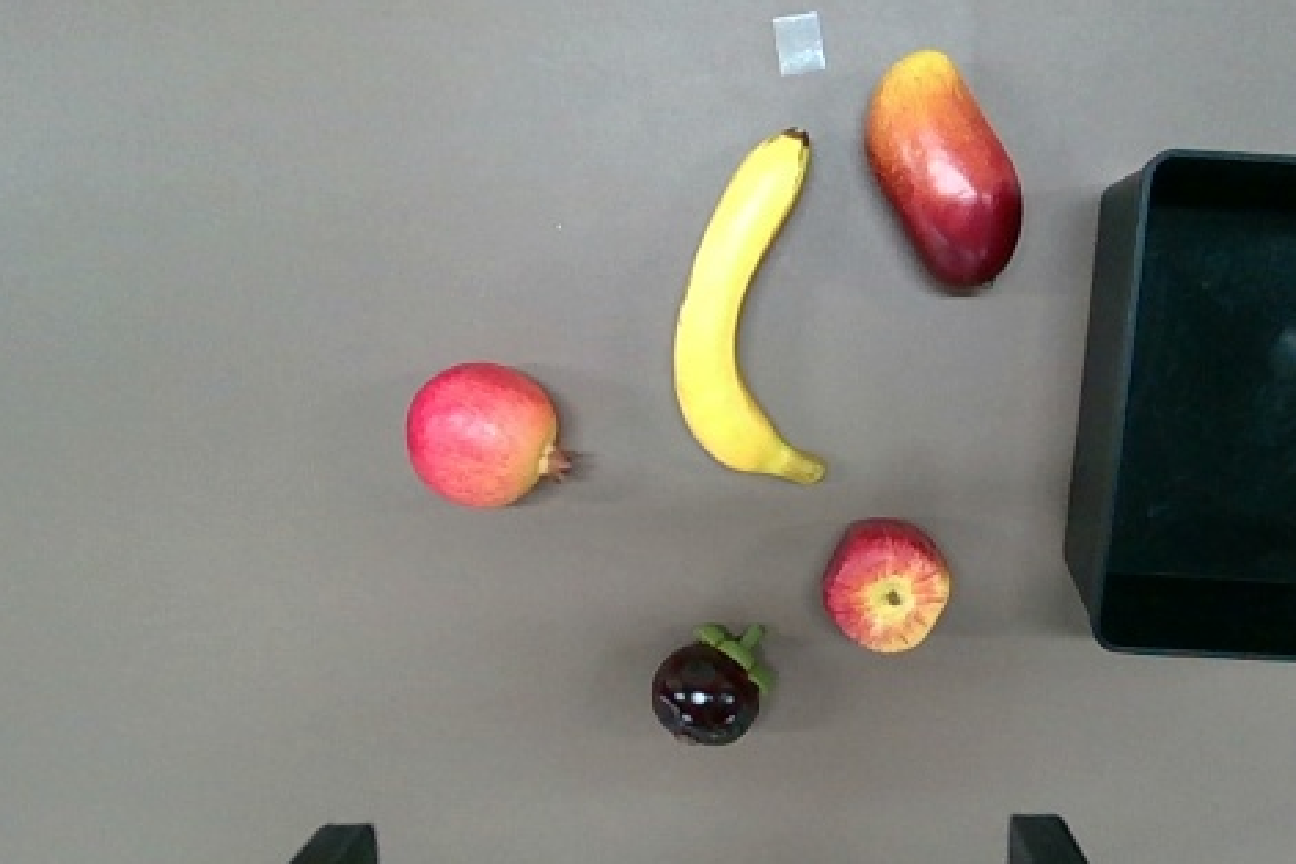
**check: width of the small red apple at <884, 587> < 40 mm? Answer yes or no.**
no

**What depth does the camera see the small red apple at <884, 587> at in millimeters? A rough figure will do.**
560

